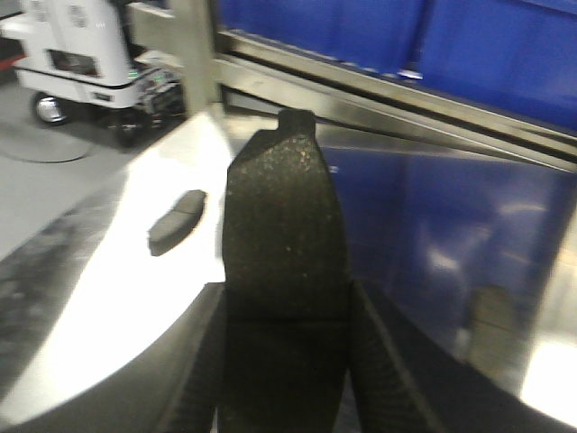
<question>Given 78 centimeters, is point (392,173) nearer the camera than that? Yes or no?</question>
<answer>yes</answer>
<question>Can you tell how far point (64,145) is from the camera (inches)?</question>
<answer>about 88.5 inches</answer>
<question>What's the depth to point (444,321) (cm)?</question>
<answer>about 39.7 centimeters</answer>
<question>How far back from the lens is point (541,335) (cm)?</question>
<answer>about 38.6 centimeters</answer>
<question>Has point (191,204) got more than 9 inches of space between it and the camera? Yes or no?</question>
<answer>yes</answer>
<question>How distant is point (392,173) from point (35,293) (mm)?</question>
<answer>about 428 millimeters</answer>
